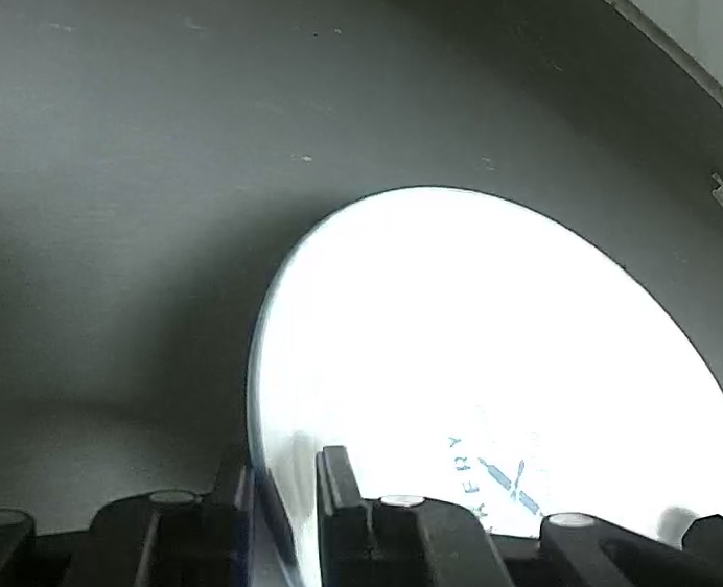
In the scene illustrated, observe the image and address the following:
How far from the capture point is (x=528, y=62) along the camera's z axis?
39.4 cm

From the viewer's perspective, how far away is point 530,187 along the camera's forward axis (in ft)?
1.206

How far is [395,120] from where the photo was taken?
12.79 inches

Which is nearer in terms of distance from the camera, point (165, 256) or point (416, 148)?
point (165, 256)

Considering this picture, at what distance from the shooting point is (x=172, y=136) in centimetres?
26.0

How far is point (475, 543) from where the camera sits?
92 mm

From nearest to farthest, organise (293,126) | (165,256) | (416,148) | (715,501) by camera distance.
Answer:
(715,501) → (165,256) → (293,126) → (416,148)

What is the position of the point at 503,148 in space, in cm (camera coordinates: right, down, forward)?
(6.8, -6.8, 36.2)

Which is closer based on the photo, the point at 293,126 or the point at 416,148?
the point at 293,126

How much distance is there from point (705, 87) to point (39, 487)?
0.416m

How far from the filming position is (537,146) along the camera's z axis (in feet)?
1.240

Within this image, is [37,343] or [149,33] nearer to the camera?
[37,343]

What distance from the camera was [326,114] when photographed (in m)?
0.304

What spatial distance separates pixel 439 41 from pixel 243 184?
140 millimetres

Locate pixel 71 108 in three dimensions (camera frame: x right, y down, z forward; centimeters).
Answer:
(-9.6, -6.2, 24.0)

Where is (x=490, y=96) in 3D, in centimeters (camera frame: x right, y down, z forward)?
(6.4, -9.5, 36.6)

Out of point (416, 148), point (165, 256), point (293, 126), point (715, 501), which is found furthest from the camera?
point (416, 148)

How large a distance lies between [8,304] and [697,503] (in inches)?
8.47

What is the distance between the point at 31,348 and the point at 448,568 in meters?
0.170

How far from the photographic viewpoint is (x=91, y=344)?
8.95 inches

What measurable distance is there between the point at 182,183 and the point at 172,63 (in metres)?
0.048

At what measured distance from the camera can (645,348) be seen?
0.221 meters

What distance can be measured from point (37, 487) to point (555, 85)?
328mm
